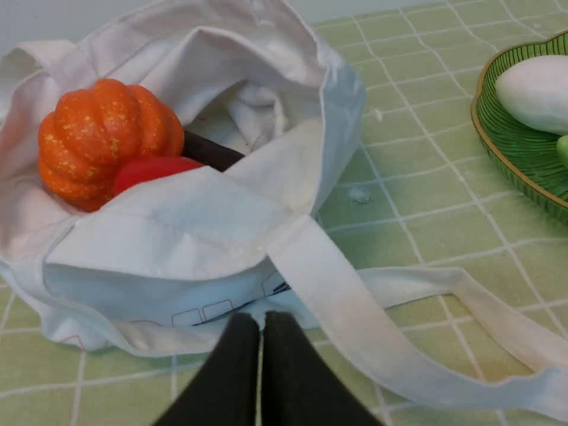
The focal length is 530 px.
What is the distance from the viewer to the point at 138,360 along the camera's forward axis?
24.5cm

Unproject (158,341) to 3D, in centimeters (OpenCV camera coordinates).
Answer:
(-5.7, 5.8, 23.9)

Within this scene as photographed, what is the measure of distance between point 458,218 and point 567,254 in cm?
5.6

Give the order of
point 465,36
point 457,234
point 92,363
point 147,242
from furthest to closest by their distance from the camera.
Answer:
point 465,36 → point 457,234 → point 92,363 → point 147,242

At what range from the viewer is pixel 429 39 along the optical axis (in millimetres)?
468

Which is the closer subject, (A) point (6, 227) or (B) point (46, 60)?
(A) point (6, 227)

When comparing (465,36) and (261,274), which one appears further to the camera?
(465,36)

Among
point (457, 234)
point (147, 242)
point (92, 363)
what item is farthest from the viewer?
point (457, 234)

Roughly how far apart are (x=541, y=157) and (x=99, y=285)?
27.1cm

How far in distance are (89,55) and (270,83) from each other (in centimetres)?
10.8

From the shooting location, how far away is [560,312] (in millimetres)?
258

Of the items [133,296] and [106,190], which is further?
[106,190]

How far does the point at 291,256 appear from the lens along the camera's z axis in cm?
19.6

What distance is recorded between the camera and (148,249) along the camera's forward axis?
0.203 metres

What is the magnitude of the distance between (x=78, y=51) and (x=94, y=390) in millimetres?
193

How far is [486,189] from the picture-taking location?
325 millimetres

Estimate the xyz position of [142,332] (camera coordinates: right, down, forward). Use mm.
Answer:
(-65, 55, 240)

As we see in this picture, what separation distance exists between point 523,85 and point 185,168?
0.747 ft

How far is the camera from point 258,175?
268mm

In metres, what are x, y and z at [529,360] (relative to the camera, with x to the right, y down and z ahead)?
(0.104, 0.063, 0.236)

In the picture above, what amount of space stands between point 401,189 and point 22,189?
8.39 inches

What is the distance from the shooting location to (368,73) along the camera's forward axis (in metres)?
0.433

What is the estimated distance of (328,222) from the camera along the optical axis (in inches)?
12.19
